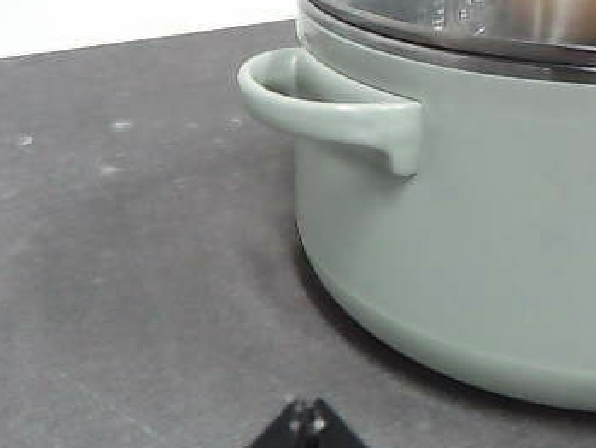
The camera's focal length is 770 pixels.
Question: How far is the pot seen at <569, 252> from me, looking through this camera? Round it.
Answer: ~23 centimetres.

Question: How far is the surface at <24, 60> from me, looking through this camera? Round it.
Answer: ~68 centimetres.

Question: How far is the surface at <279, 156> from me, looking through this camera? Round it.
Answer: ~49 centimetres.

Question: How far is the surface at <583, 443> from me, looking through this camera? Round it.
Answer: ~27 centimetres.

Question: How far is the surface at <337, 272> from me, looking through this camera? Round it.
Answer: ~31 centimetres.

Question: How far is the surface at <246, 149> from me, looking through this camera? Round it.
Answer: ~50 centimetres.

